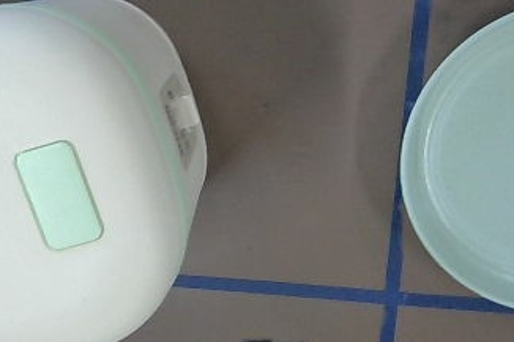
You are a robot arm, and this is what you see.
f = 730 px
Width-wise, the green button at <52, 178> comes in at 2.5 centimeters.
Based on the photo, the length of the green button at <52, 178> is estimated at 4.4 centimeters.
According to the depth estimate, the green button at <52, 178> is 29.8 centimeters from the camera.
